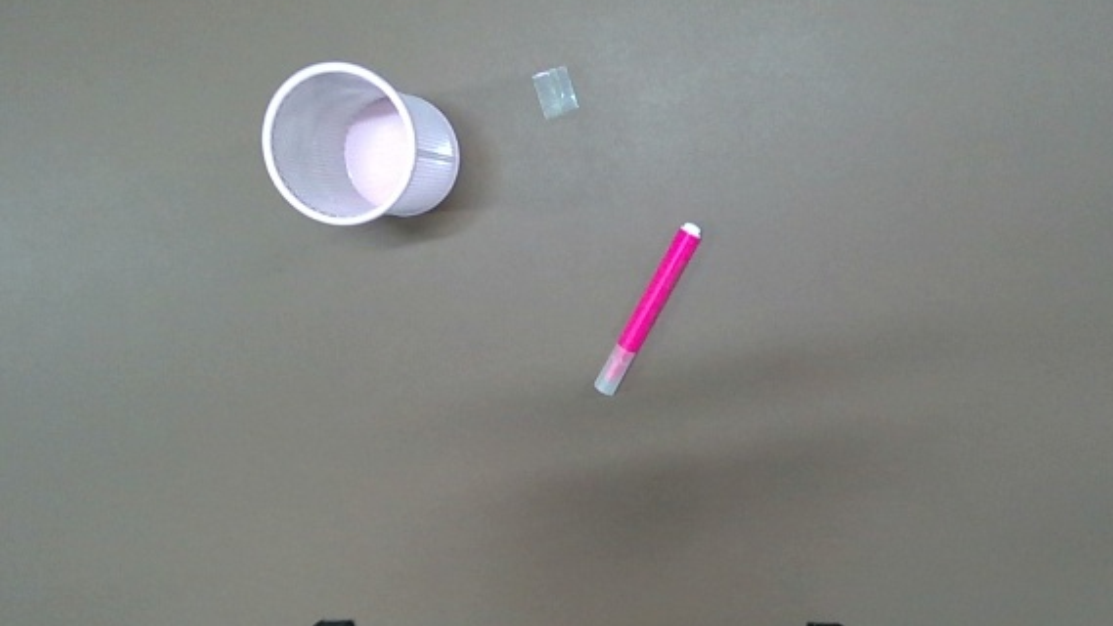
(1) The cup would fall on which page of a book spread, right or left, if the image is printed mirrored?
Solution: right
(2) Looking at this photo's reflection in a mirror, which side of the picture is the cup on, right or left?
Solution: right
